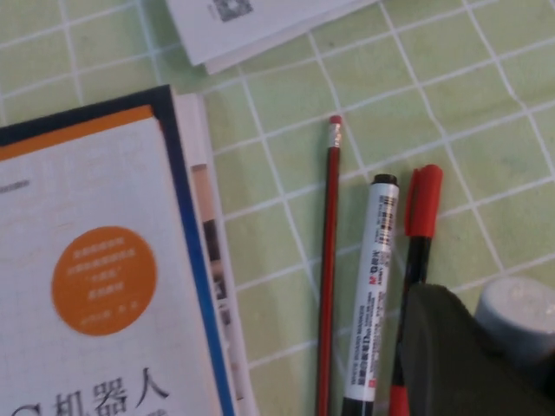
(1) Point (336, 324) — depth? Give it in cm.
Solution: Roughly 27.4 cm.
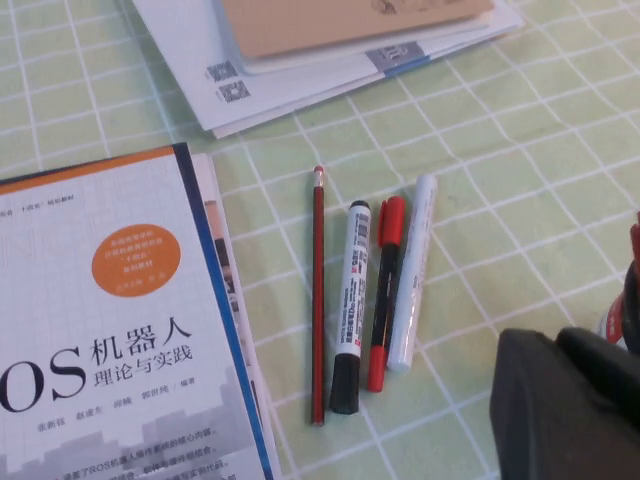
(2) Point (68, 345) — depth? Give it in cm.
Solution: Roughly 32.7 cm.
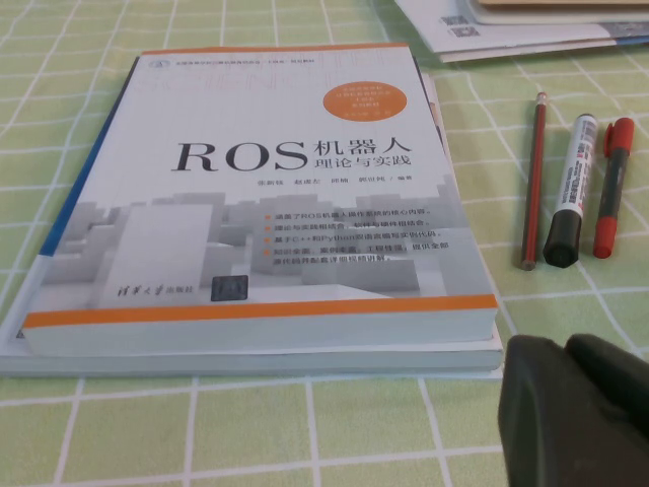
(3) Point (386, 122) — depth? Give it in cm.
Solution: Roughly 35.8 cm.
